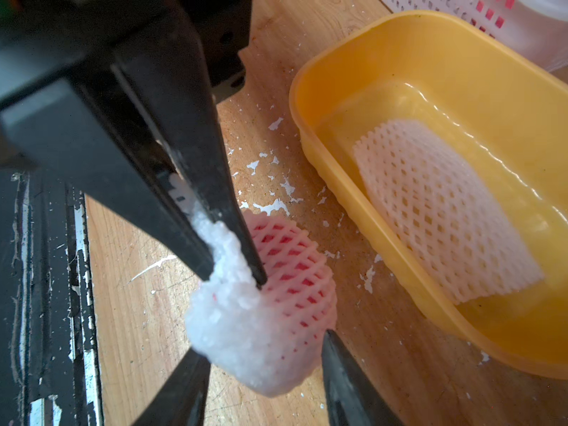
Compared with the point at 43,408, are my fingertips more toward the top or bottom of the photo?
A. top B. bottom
A
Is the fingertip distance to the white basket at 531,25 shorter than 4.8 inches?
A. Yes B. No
B
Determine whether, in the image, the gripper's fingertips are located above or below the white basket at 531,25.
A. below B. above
A
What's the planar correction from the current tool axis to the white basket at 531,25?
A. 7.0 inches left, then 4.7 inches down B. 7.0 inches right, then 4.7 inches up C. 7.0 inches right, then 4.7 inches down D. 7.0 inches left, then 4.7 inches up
B
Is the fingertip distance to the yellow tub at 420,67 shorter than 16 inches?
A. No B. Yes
B
